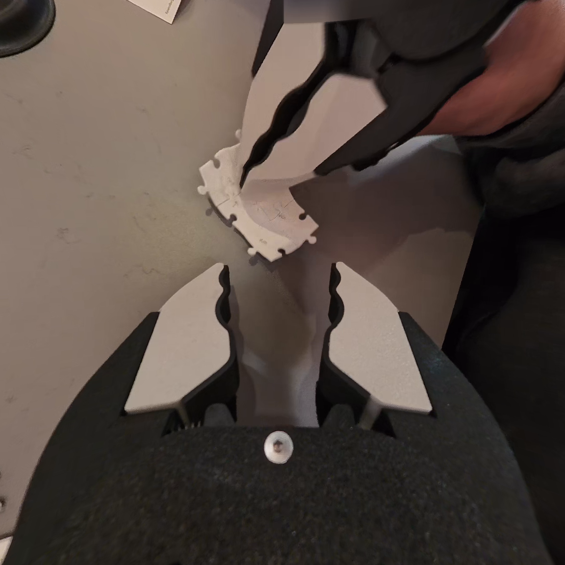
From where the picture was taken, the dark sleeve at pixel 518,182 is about 18.1 centimeters away.
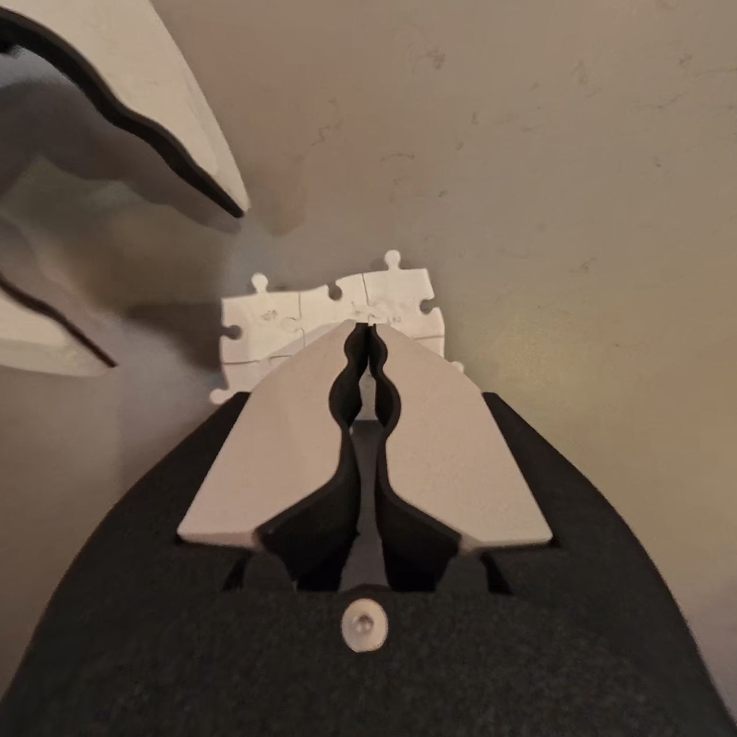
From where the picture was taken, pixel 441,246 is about 15.3 centimeters away.
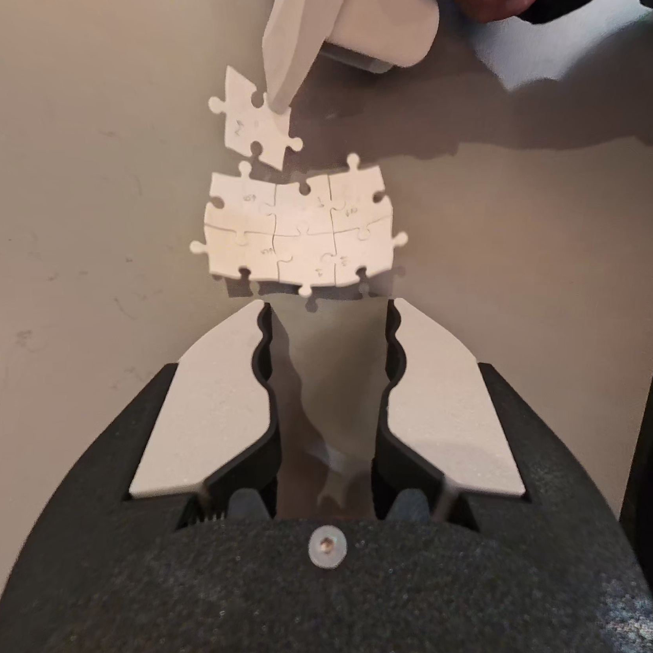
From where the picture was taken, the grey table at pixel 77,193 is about 14.9 centimeters away.
